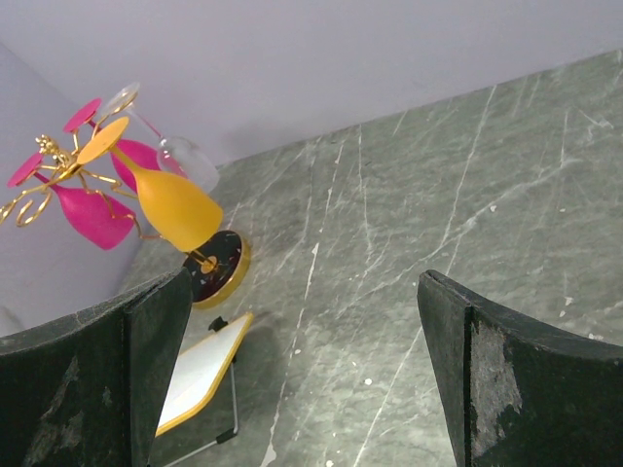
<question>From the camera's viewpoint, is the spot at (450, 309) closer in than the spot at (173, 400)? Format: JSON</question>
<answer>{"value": true}</answer>
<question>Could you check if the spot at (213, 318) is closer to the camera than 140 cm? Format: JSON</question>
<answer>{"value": true}</answer>
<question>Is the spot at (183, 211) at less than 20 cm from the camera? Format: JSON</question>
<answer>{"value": false}</answer>
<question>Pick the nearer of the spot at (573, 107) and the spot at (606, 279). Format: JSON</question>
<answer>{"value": "spot at (606, 279)"}</answer>
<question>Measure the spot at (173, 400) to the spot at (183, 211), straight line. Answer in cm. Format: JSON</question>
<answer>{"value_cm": 22.0}</answer>
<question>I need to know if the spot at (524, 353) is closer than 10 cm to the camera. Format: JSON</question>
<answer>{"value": true}</answer>
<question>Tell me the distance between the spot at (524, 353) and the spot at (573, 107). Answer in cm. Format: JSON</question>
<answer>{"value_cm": 56.7}</answer>
